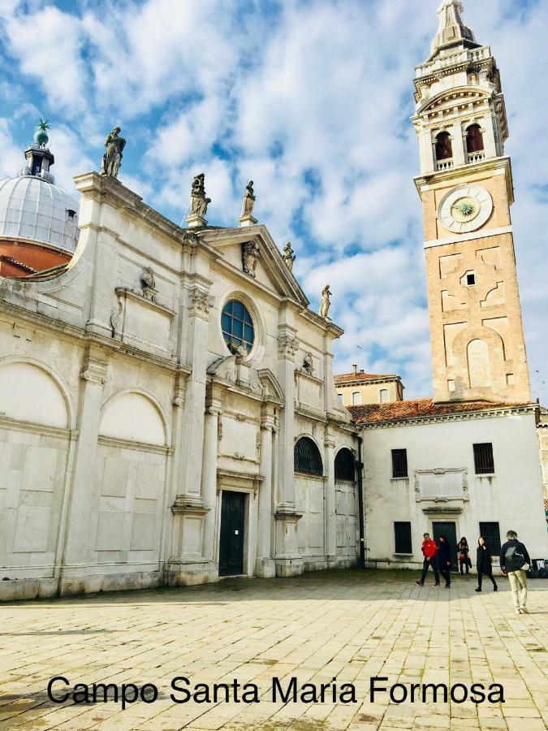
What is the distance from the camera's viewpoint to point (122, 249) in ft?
54.6

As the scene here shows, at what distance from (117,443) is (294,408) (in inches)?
372

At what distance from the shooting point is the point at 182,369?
17547 mm

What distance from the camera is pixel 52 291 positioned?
14.1 m

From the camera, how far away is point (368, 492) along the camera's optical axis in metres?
28.0

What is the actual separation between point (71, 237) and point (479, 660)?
2425 cm

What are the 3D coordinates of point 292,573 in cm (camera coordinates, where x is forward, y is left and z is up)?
(2072, -67, -744)

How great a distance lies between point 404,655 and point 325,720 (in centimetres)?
296

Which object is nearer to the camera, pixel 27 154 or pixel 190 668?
pixel 190 668

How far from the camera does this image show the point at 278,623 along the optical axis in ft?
32.6

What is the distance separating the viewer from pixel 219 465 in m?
18.8

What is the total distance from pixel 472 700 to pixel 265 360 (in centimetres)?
1754

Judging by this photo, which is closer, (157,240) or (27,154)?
(157,240)

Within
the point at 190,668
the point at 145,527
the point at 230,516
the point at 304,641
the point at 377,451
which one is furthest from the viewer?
the point at 377,451

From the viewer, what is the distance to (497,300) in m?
28.9

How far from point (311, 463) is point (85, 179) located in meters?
14.3

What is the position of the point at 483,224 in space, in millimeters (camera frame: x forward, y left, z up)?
(30078, -10868, 7308)

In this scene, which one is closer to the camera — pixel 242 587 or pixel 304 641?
pixel 304 641

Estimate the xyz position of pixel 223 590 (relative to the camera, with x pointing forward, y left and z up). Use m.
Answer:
(15.05, 1.31, -5.85)

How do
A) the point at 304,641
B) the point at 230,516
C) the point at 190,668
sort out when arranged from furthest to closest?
the point at 230,516, the point at 304,641, the point at 190,668

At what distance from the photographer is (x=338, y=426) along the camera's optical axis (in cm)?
2642

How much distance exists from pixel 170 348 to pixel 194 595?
727 centimetres

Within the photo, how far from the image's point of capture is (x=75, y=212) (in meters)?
27.1
